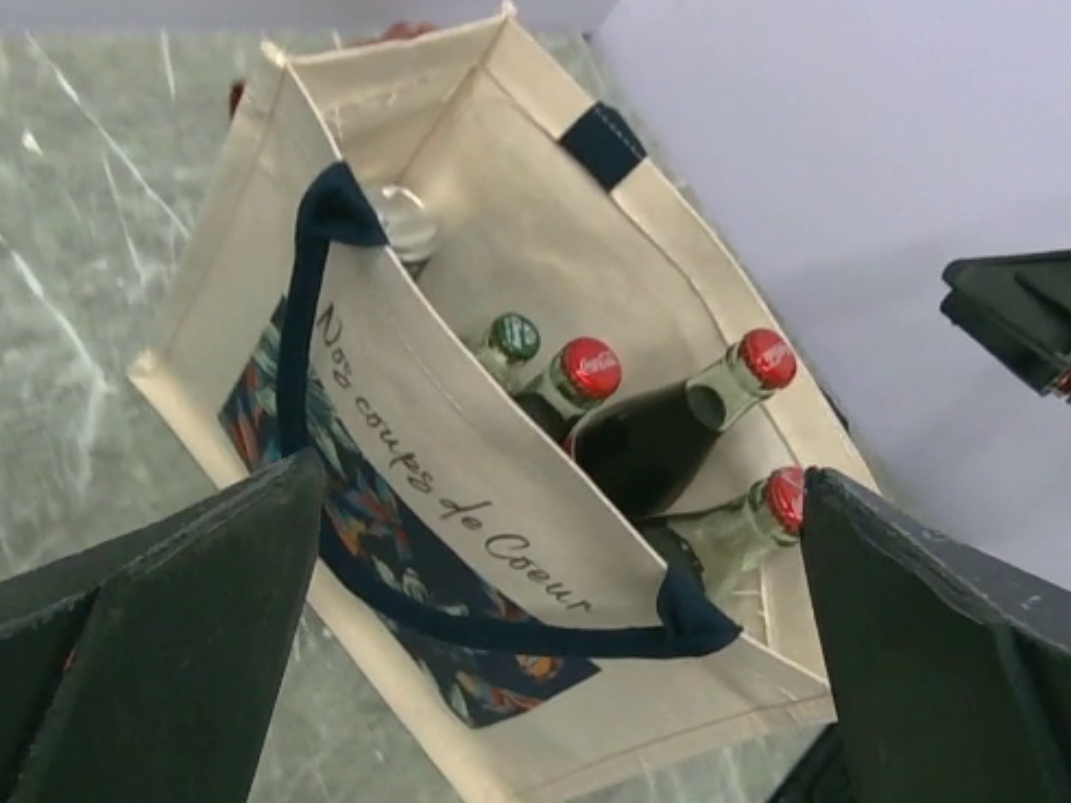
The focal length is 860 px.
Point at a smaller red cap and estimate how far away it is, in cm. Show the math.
Location: (592, 372)
Edges: (568, 343), (614, 389)
Size in the image = √((614 − 568)² + (389 − 343)²) = 65 px
True size ≈ 2.7 cm
Depth = focal length × true size ÷ size in the image = 860 × 2.7 ÷ 65 = 35.7 cm
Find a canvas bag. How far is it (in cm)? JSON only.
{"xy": [476, 596], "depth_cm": 38.6}
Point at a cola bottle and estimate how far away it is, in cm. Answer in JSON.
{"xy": [646, 444], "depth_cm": 39.9}
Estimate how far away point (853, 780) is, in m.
0.12
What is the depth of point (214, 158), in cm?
60.2
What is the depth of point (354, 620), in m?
0.48
